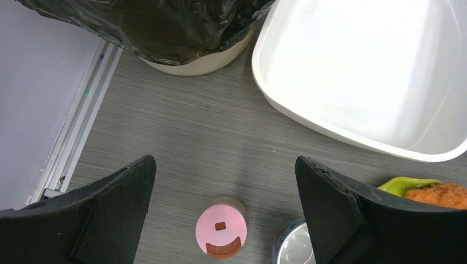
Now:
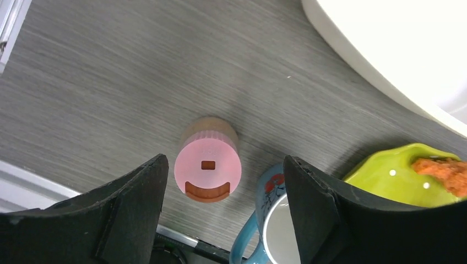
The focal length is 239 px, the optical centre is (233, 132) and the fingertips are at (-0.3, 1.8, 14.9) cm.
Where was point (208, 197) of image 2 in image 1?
[225, 253]
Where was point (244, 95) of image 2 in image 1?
[243, 173]
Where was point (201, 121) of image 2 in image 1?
[212, 200]
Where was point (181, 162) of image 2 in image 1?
[200, 228]
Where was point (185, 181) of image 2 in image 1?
[206, 243]
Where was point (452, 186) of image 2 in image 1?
[446, 206]
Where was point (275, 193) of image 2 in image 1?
[280, 241]
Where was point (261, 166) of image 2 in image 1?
[273, 231]
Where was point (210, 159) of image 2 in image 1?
[220, 220]
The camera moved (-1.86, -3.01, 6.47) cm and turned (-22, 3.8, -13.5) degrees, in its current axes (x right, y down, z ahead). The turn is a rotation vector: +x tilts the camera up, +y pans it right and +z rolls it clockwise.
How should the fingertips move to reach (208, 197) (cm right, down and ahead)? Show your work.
Same point in image 1: (225, 253)
Lens distortion: small
Without the rotation = (225, 253) rotated by (22, -3.8, 13.5) degrees = (195, 147)
Disparity in y = 147 - 197 = -50 px
Pixels from centre = 147 - 132 = 15 px
Depth = (focal length · move down - pixels from centre · move ahead) / disparity = (239 · (-3.01) - 15 · 6.47) / (-50) = (-719.39 - 97.05) / (-50) = -816.44 / (-50) = 16.3 cm
Right of the camera = (x - centre x) · depth / focal length = (208 - 233) · 16.3 / 239 = -1.7 cm
Down from the camera = (y - centre y) · depth / focal length = (197 - 132) · 16.3 / 239 = 4.4 cm
Offset = (right, down, depth) - fingertips = (-1.7, 4.4, 16.3) - (-0.3, 1.8, 14.9) = (-1.4, 2.6, 1.4) cm
Between the fingers? no
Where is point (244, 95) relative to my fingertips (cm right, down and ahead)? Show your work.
Same point in image 1: (243, 173)
Lens distortion: small
Without the rotation = (243, 173) rotated by (22, -3.8, 13.5) degrees = (228, 80)
Disparity in x = 228 - 244 = -16 px
Pixels from centre = 228 - 233 = -5 px
Depth = (focal length · move right - pixels from centre · move ahead) / disparity = (239 · (-1.86) - (-5) · 6.47) / (-16) = (-444.54 - (-32.35)) / (-16) = -412.19 / (-16) = 25.8 cm
Right of the camera = (x - centre x) · depth / focal length = (244 - 233) · 25.8 / 239 = 1.2 cm
Down from the camera = (y - centre y) · depth / focal length = (95 - 132) · 25.8 / 239 = -4.0 cm
Offset = (right, down, depth) - fingertips = (1.2, -4.0, 25.8) - (-0.3, 1.8, 14.9) = (1.5, -5.8, 10.9) cm
Between the fingers? no
